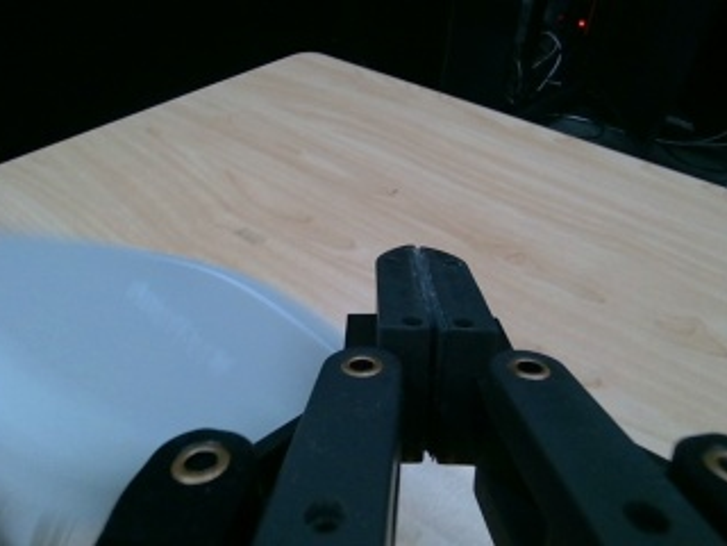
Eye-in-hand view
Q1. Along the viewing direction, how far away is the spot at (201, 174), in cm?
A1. 39.8 cm

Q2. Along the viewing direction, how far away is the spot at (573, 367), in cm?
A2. 25.6 cm

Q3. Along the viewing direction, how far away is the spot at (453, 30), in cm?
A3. 143.7 cm

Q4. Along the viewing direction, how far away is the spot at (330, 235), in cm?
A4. 34.1 cm

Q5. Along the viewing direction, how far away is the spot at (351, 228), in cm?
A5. 34.6 cm

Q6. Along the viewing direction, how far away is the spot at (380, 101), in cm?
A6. 49.3 cm

